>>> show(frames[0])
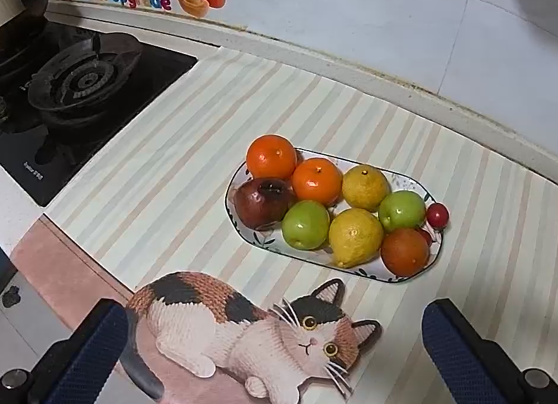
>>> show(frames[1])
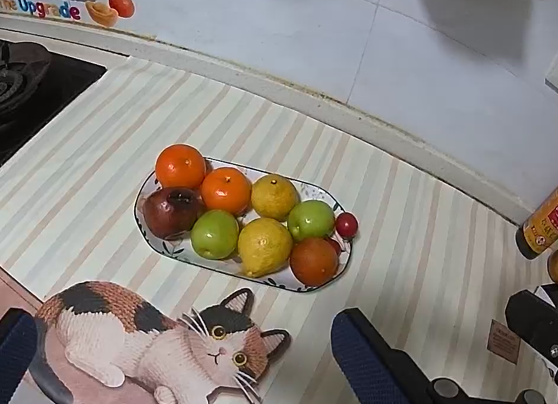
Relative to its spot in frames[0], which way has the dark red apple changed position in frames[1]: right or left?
left

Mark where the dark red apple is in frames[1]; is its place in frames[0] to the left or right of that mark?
right

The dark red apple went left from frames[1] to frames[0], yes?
no

